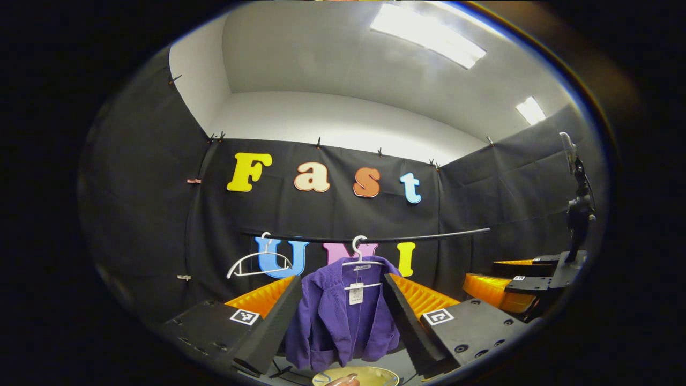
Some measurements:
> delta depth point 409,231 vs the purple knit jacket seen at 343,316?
around 737 millimetres
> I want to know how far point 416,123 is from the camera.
around 2188 millimetres
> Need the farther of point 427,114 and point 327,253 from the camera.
point 427,114
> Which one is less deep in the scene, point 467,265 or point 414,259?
point 467,265
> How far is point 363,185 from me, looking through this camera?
around 1191 millimetres
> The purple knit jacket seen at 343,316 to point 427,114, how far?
around 3093 millimetres
